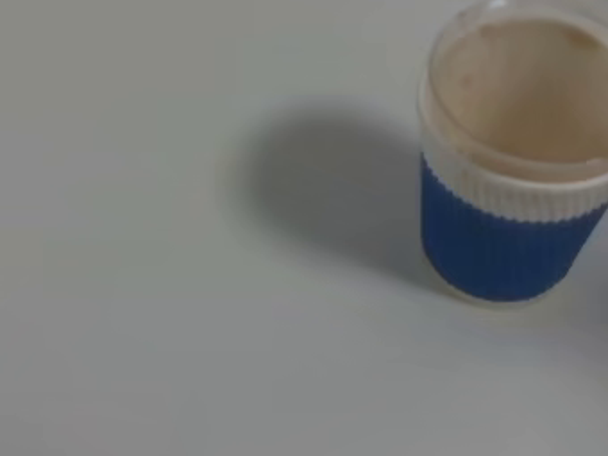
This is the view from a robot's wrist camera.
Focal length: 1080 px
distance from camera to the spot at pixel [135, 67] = 48.4 centimetres
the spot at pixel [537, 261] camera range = 37.6 centimetres
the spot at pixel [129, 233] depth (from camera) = 42.6 centimetres
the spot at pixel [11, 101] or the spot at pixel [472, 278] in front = The spot at pixel [472, 278]
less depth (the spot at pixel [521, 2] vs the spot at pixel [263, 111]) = The spot at pixel [521, 2]
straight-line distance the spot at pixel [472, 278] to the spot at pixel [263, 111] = 12.7 centimetres
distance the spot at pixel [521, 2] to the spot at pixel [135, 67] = 19.1 centimetres
